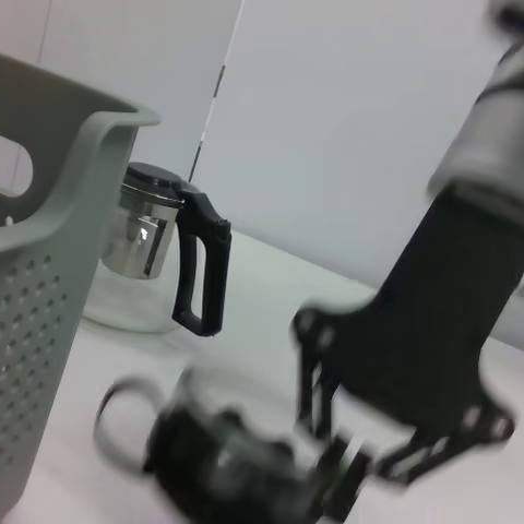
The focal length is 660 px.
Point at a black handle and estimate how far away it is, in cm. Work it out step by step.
Pixel: (200, 223)
Edges: (200, 335), (204, 194)
Size in the image = √((204 − 200)² + (335 − 194)²) = 141 px
Real size ≈ 10.8 cm
Depth = focal length × real size / size in the image = 660 × 10.8 / 141 = 50.6 cm
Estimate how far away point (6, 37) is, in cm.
52.9
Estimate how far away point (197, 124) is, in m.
0.906
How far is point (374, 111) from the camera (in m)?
0.841
